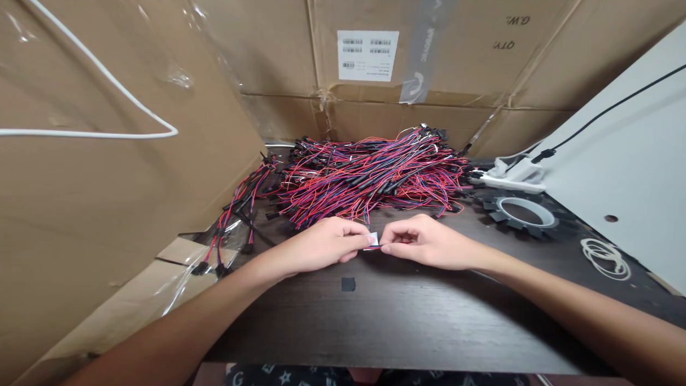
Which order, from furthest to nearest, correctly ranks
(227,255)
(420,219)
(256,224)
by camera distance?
(256,224) > (227,255) > (420,219)

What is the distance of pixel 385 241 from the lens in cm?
21.5

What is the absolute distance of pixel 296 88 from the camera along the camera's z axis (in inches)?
14.66

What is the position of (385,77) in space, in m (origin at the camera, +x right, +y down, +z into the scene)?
(0.081, -0.286, 0.315)

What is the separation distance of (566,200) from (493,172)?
16.0 centimetres

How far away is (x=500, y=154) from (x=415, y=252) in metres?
0.459

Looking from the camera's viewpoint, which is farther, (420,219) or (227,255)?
(227,255)

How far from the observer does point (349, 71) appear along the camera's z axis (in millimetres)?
320

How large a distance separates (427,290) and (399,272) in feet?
0.133

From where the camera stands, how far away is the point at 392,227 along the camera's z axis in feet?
0.680

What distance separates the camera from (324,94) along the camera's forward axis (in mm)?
366

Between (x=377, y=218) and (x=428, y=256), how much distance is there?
0.142 m

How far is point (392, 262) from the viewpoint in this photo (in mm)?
241

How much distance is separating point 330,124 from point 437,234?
0.410m

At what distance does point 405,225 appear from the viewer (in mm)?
198

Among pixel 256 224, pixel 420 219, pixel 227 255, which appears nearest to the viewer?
pixel 420 219

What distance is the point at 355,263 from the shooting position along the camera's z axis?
244 millimetres

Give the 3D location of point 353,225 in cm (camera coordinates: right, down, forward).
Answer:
(1.3, 5.5, 21.5)

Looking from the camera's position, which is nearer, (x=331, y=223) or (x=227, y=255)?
(x=331, y=223)

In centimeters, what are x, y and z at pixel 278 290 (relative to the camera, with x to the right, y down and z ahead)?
(-8.1, 16.6, 22.8)

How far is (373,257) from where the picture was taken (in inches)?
9.77

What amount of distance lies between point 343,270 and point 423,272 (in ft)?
0.358
